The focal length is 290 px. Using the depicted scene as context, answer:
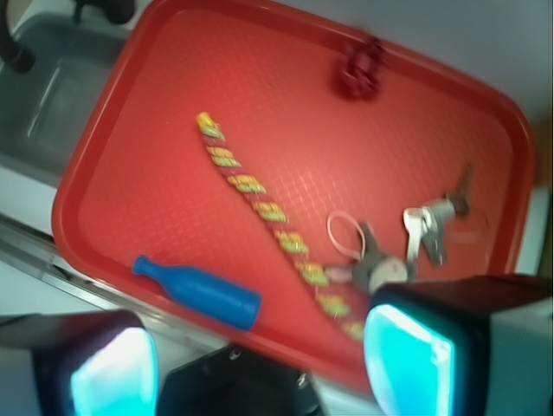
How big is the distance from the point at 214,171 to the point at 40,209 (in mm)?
175

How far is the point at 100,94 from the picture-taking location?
25.8cm

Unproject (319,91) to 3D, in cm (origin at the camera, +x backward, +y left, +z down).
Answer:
(-26.7, -5.4, -11.4)

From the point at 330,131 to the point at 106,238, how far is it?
0.227 m

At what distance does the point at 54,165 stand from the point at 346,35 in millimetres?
309

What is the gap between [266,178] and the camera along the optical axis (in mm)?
259

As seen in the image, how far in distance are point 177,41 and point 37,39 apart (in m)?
0.162

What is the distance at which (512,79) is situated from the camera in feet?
0.864

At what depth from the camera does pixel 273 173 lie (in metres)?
0.259

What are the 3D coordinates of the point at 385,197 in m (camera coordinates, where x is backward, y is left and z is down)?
(-0.257, -0.111, -0.014)

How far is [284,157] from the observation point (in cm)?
26.1

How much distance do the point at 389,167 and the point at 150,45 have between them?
0.258 m

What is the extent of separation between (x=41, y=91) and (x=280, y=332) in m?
0.334

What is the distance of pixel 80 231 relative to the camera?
0.256 metres

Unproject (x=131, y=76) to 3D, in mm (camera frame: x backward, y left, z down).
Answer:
(-266, 127, -130)

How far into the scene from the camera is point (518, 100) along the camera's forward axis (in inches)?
10.23

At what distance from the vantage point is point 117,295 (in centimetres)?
25.0

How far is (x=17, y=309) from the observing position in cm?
25.2
